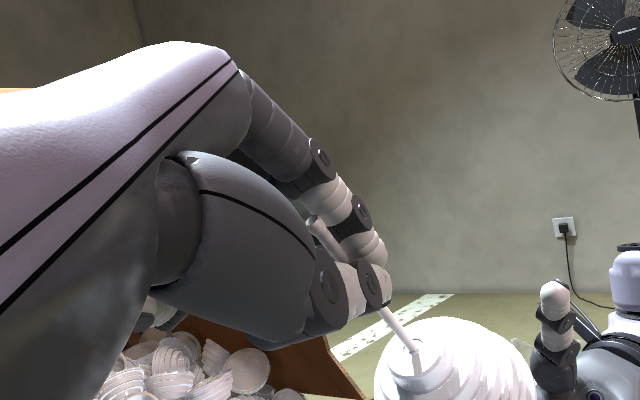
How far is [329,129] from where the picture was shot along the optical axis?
2.656 meters

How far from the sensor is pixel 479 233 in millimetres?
2274

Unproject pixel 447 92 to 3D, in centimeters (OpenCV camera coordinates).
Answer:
(60.4, -51.0, 222.9)

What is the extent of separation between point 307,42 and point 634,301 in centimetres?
245.7

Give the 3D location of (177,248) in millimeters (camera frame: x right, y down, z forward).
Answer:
(-23, 8, 76)

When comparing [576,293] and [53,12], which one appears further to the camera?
[53,12]

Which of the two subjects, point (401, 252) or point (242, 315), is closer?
point (242, 315)

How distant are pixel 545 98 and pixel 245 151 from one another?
2.137 metres

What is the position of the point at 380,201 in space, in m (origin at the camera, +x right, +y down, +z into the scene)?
(0.329, 0.008, 2.557)

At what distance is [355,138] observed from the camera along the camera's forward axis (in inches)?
101.16

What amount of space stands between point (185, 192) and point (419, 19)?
237.7 centimetres

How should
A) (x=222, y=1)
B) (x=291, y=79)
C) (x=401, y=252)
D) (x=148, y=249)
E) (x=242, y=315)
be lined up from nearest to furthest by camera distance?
(x=148, y=249) < (x=242, y=315) < (x=401, y=252) < (x=291, y=79) < (x=222, y=1)

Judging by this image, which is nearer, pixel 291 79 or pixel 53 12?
pixel 291 79

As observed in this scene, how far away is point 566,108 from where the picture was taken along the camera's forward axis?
1.956 m

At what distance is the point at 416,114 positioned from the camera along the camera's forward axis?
234.0cm

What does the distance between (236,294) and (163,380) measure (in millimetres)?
677

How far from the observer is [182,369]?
2.483 ft

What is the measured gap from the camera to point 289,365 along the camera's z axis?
0.714 meters

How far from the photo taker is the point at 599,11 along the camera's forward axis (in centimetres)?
143.4

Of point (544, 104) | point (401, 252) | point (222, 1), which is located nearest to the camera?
point (544, 104)

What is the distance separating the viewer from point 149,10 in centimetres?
333.8

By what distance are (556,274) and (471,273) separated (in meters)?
0.385

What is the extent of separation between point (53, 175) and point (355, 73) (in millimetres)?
2533
